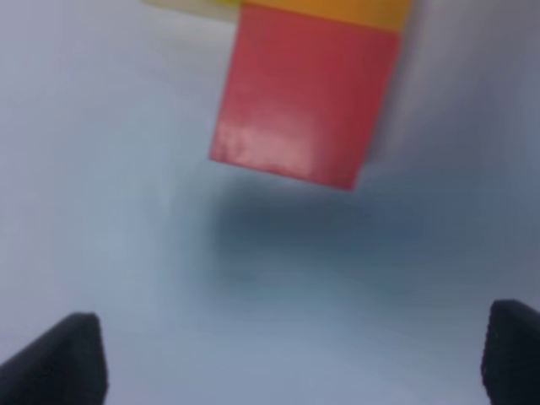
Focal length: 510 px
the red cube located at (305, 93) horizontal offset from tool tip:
Right: 0.3 in.
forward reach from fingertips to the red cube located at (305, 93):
1.2 in.
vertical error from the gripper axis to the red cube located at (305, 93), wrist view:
Up: 1.9 in.
